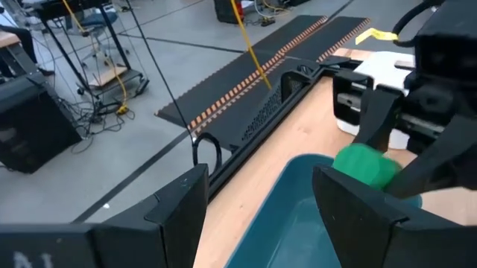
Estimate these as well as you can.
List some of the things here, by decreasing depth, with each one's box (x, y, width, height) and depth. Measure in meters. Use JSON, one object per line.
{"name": "office chair", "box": [80, 12, 50, 55], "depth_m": 2.362}
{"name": "black floor mat", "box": [157, 16, 211, 133], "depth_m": 2.040}
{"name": "teal plastic bin", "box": [227, 154, 113, 114], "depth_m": 0.312}

